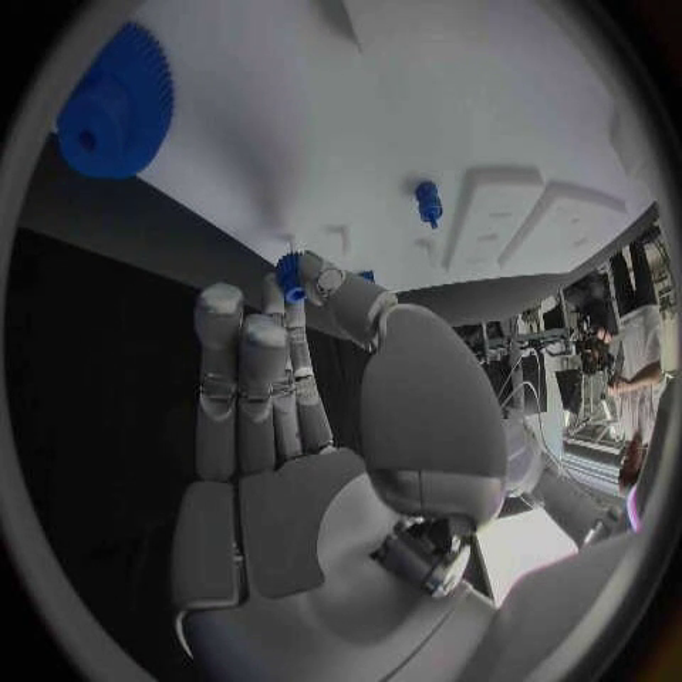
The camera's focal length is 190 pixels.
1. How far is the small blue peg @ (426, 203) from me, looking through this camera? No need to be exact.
9 centimetres
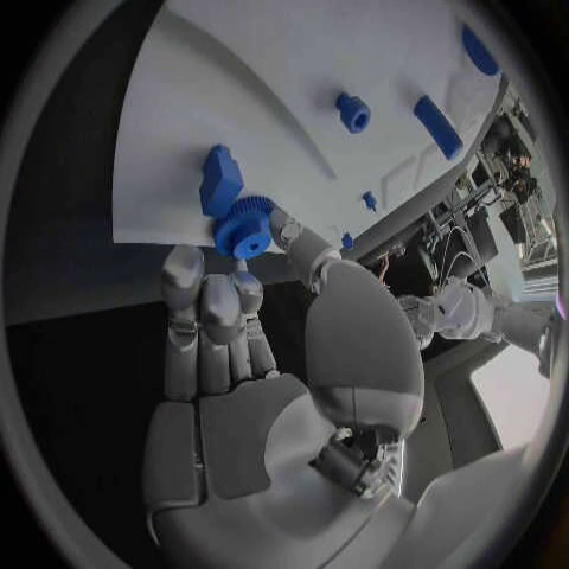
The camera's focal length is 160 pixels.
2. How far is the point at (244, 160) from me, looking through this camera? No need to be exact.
8 centimetres
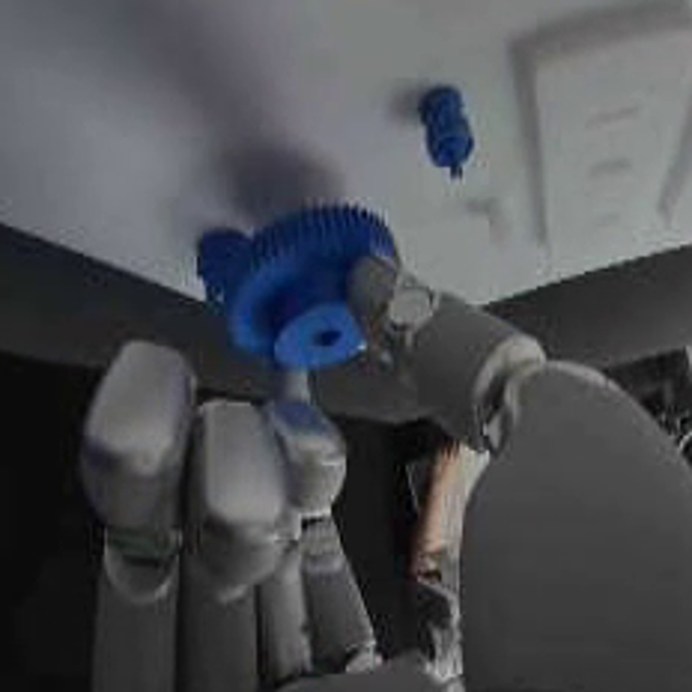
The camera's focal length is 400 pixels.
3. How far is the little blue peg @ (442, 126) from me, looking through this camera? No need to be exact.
11 centimetres
